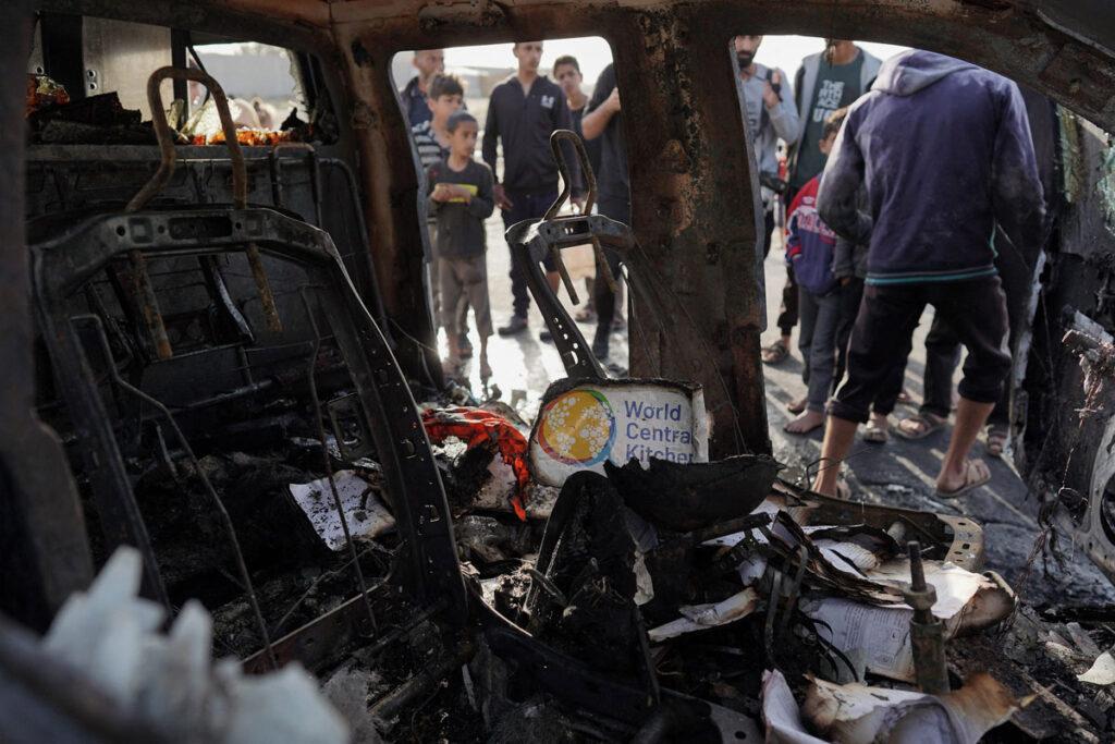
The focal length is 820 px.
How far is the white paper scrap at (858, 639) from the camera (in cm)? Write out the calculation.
Endpoints: (801, 609), (910, 626)
True size ≈ 31.7 cm
Apparent size = √((910 - 801)² + (626 - 609)²) = 110 px
Depth = focal length · true size / apparent size = 820 · 31.7 / 110 = 236.3 cm
